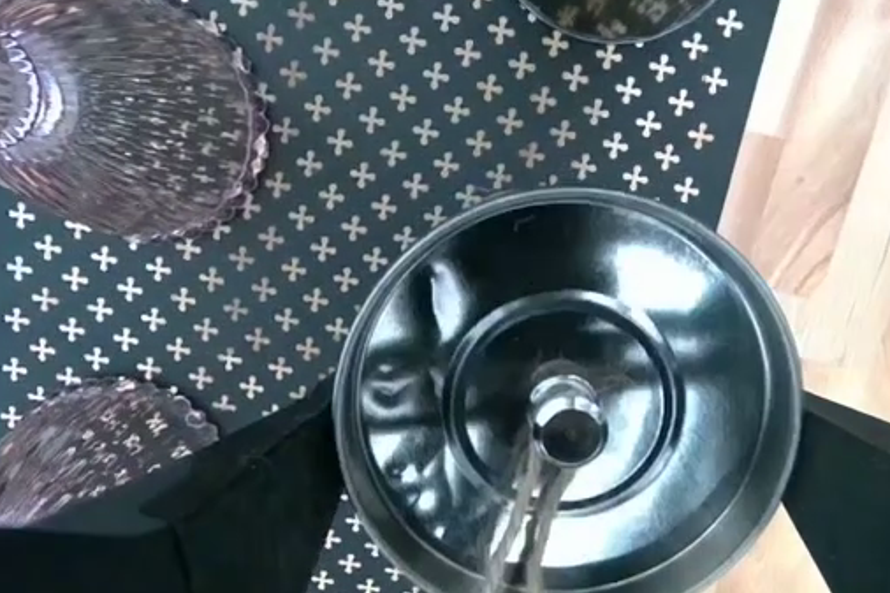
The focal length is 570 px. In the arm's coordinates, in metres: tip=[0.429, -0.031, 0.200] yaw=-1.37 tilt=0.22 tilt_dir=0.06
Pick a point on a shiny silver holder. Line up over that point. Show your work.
Shiny silver holder: at (569, 414)
Spot straight below the gripper: (562, 412)
Offset right in the picture ≈ -0.001 m
Offset up in the picture ≈ 0.006 m
Picture right, in the arm's axes = (cos(yaw), sin(yaw)) = (cos(-1.37), sin(-1.37)) = (0.199, -0.980)
Picture up, in the arm's axes = (-sin(yaw), cos(yaw)) = (0.980, 0.199)
Move = offset right × picture right + offset up × picture up = -0.001 × (0.199, -0.980) + 0.006 × (0.980, 0.199) = (0.006, 0.002) m
Target = tip + move = (0.429, -0.031) + (0.006, 0.002) = (0.435, -0.029) m
Length of the move = √(0.006² + 0.002²) = 0.006 m
Lined up to begin with (within 0.02 m)? 0.006 < 0.02, so yes
